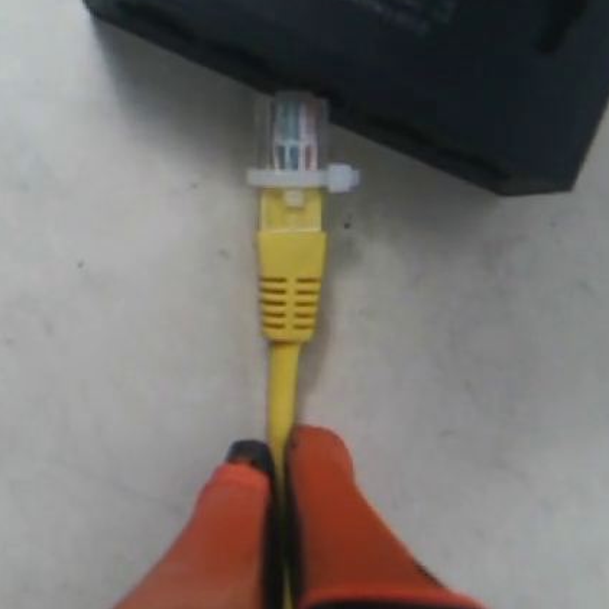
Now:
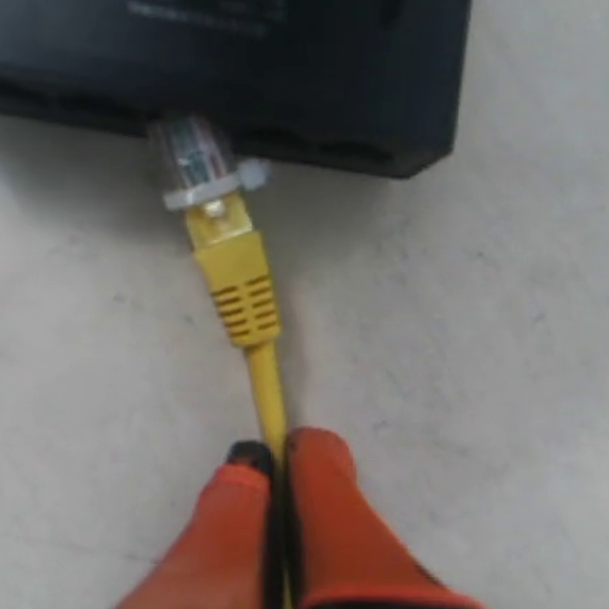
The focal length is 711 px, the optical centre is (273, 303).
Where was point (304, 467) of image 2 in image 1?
on the gripper
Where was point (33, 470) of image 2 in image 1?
[100, 404]
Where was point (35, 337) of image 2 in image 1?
[130, 272]
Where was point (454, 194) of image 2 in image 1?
[569, 219]
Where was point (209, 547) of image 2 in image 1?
on the gripper
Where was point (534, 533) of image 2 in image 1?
[570, 568]
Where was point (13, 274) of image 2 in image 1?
[122, 204]
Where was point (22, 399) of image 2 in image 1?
[104, 331]
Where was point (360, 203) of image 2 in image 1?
[476, 208]
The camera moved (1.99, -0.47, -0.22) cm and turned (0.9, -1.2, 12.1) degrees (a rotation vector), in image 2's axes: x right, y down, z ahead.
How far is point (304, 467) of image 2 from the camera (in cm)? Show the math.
Same point in image 1: it moves with the camera, so can't triangulate
Depth by eye ~ 10.3 cm
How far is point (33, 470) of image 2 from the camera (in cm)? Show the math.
Same point in image 1: (100, 404)
Lens distortion: small
With the camera's turn undone = (100, 404) rotated by (-0.9, 1.2, -12.1) degrees = (141, 447)
Disparity in x = 141 - 33 = 108 px
Pixels from centre = 141 - 273 = -132 px
Depth = (focal length * move right - pixels from centre * move ahead) / disparity = (711 * 1.99 - (-132) * (-0.22)) / 108 = (1414.89 - 29.04) / 108 = 1385.85 / 108 = 12.8 cm
